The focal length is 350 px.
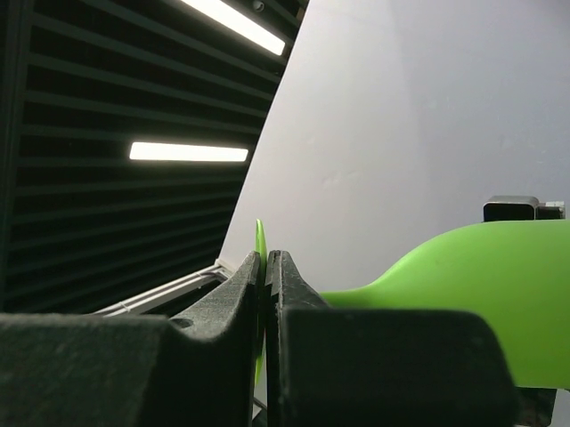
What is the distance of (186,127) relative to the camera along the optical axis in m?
2.603

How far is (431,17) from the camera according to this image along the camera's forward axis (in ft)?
2.326

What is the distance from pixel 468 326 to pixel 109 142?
2527 mm

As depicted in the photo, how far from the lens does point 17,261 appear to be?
2.137m

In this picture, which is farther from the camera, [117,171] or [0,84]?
[117,171]

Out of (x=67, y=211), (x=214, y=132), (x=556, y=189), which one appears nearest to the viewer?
(x=556, y=189)

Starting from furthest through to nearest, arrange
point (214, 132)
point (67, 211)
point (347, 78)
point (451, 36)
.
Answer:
point (214, 132) → point (67, 211) → point (347, 78) → point (451, 36)

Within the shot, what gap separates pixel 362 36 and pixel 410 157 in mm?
295

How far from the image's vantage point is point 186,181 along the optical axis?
113.19 inches

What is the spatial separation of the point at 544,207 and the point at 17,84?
7.030 feet

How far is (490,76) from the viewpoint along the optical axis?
0.673 metres

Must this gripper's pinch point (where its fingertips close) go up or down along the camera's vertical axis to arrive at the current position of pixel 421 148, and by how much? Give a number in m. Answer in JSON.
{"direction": "up", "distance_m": 0.165}

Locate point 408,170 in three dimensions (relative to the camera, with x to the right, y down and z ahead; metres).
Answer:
(0.271, -0.103, 0.772)

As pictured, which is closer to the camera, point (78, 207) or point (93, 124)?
point (93, 124)

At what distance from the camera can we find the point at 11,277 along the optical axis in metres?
2.158

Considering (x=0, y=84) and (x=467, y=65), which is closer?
(x=467, y=65)

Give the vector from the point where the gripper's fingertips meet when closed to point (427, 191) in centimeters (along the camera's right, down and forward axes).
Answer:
(31.7, -7.1, 60.9)

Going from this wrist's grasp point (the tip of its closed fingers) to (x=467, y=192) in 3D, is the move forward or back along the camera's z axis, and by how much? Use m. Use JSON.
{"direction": "forward", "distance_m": 0.571}

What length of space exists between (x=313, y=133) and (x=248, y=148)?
242.1 centimetres

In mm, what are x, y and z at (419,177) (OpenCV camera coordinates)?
(293, -86, 763)

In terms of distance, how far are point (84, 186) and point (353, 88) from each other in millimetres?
2040

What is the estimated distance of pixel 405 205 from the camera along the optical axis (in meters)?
0.786

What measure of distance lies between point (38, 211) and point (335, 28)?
210.2 cm

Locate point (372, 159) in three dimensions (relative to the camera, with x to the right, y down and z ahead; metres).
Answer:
(0.201, -0.132, 0.809)

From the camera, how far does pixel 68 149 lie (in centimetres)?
205.6

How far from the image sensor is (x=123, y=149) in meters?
2.323

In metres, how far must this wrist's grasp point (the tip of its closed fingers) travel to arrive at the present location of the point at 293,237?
0.795
